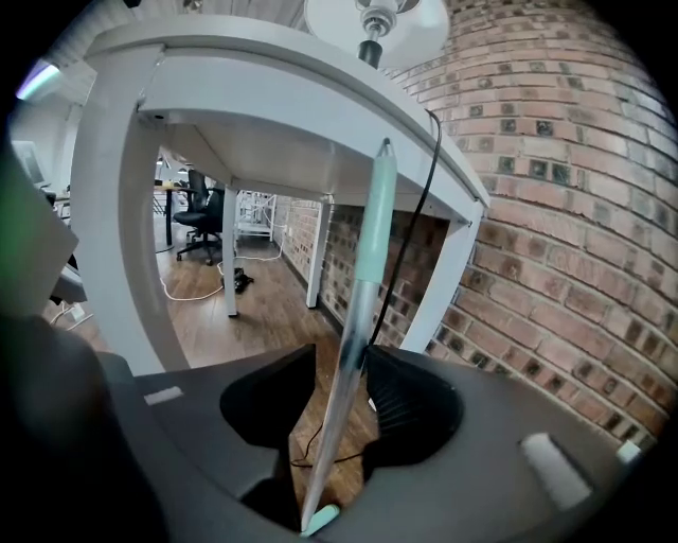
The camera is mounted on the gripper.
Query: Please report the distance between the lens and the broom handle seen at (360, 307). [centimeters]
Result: 9.4 centimeters, roughly.
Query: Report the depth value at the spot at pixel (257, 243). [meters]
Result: Roughly 2.343 meters.
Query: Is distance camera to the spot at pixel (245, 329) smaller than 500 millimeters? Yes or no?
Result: no
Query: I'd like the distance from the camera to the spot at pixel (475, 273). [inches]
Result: The spot at pixel (475, 273) sits about 13.2 inches away.
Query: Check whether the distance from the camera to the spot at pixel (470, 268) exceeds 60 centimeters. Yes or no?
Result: no
